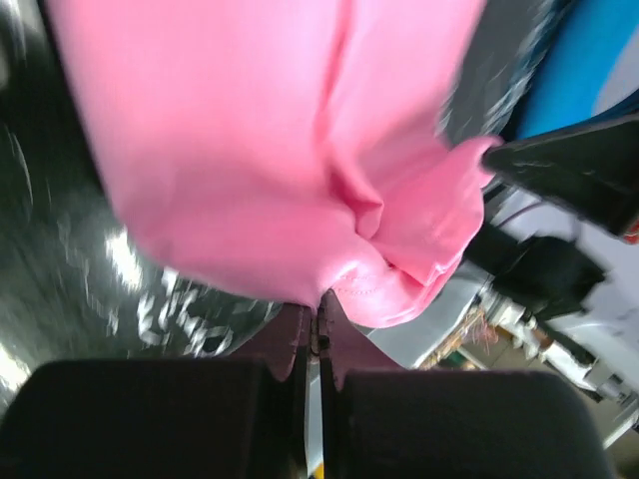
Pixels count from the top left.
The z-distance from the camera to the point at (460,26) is 24 centimetres.
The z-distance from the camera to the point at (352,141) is 21 centimetres.
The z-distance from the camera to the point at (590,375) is 88 centimetres.
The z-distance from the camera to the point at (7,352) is 15 centimetres.
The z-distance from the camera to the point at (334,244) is 15 centimetres.
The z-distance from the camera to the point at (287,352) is 8 centimetres.
